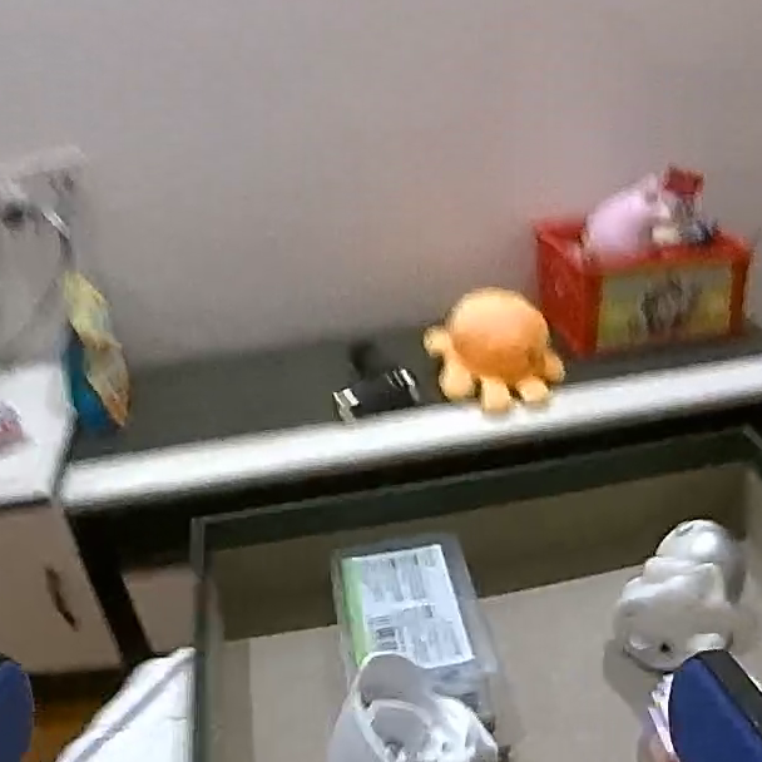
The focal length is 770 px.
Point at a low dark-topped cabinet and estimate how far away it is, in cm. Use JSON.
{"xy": [489, 425], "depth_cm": 103.9}
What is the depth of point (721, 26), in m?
1.120
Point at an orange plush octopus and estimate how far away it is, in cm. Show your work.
Pixel: (495, 350)
Endpoints: (471, 291), (512, 409)
Apparent span = sqrt((512 - 471)**2 + (409 - 291)**2) = 125 px
Actual span ~ 17.7 cm
Distance = focal length * actual span / apparent span = 770 * 17.7 / 125 = 109.0 cm
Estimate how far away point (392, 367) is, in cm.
117.8
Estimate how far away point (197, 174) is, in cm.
115.5
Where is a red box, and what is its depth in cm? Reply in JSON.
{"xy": [646, 281], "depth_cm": 112.4}
